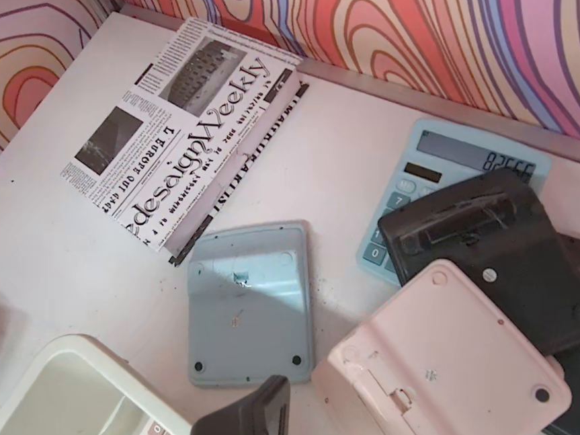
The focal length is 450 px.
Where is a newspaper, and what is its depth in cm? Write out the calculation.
Pixel: (161, 163)
Edge pixels: (116, 221), (252, 39)
Size in the image = sqrt((252 - 116)^2 + (221 - 39)^2) = 227 px
Physical size: about 25.1 cm
Depth = focal length * physical size / size in the image = 450 * 25.1 / 227 = 49.8 cm
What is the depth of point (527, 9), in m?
0.376
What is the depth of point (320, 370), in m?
0.366
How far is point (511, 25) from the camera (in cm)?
39.4
